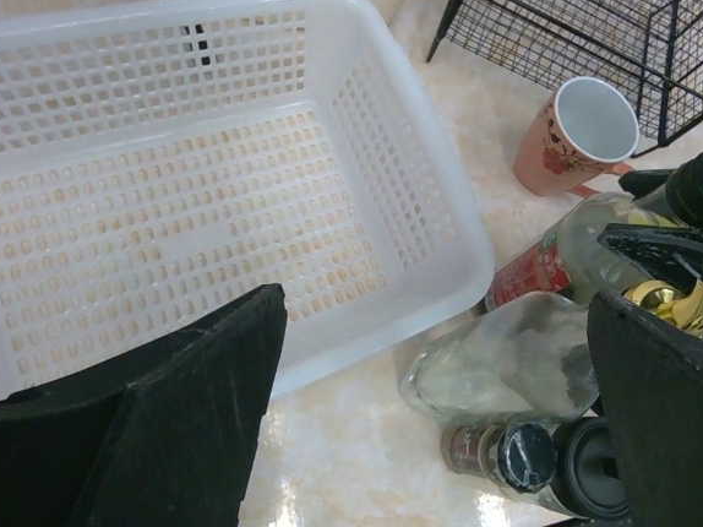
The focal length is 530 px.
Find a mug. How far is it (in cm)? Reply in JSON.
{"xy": [565, 159], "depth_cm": 43.7}
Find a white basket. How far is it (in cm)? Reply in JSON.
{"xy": [179, 150], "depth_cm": 41.8}
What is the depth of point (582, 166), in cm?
43.4
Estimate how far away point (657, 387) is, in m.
0.102
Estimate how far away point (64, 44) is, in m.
0.325
